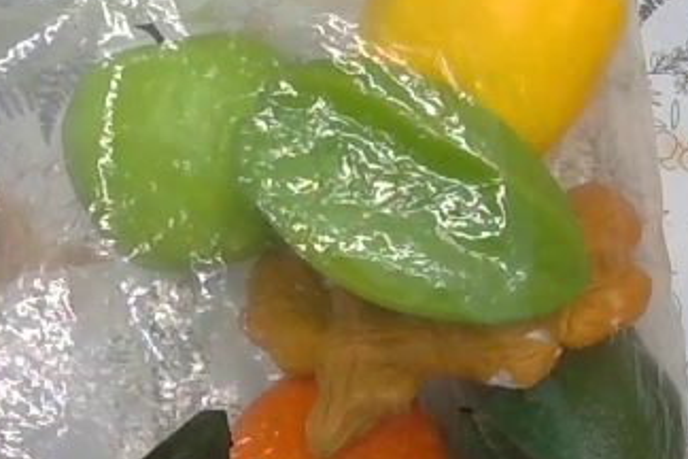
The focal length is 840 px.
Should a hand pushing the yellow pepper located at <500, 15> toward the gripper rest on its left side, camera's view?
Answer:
no
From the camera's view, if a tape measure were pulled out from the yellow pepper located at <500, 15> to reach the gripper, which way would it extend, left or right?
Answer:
left
